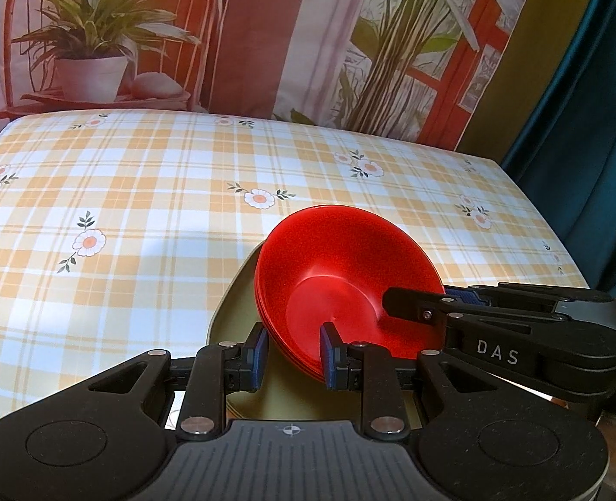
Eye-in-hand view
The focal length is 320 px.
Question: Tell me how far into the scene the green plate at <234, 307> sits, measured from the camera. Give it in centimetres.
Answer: 18.0 centimetres

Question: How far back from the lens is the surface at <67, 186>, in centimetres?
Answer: 26.7 centimetres

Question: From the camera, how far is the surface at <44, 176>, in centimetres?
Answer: 26.7 centimetres

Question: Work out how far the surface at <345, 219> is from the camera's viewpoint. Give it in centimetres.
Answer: 21.1 centimetres

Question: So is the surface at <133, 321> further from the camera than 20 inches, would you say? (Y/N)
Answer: N

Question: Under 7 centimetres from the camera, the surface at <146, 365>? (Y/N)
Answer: N

